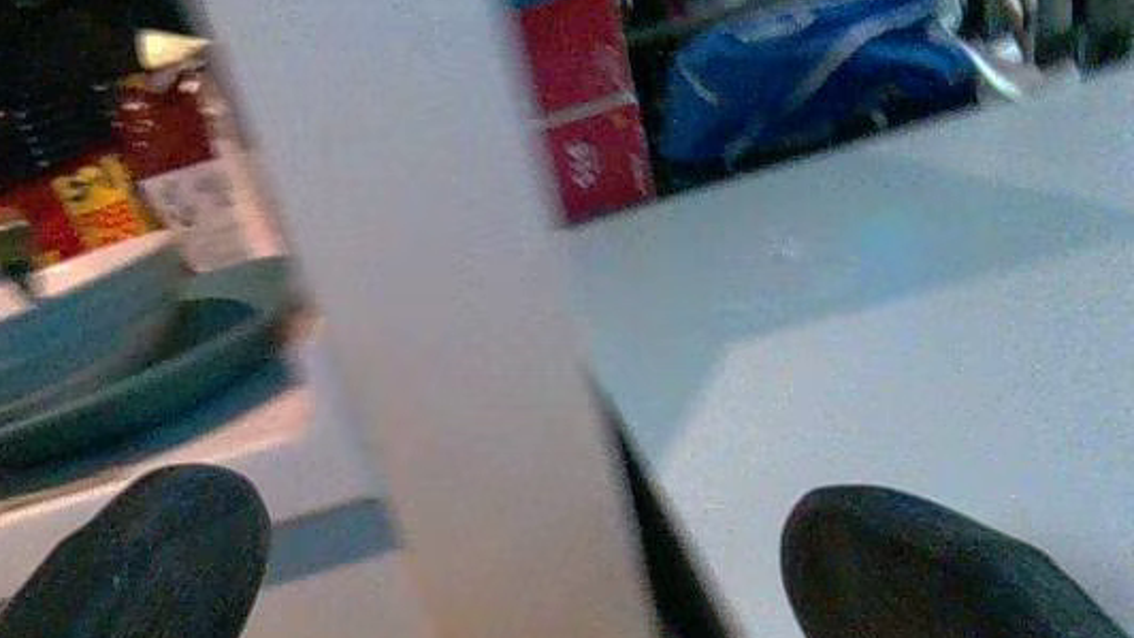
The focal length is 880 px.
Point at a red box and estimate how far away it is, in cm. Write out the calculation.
Position in the image: (602, 161)
Endpoints: (555, 169), (645, 147)
Span in pixels = √((645 - 555)² + (169 - 147)²) = 93 px
Real span ≈ 8.9 cm
Distance from the camera = focal length · real span / span in pixels = 880 · 8.9 / 93 = 84.2 cm
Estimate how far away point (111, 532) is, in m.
0.077
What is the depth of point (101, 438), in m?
0.366
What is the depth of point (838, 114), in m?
0.869
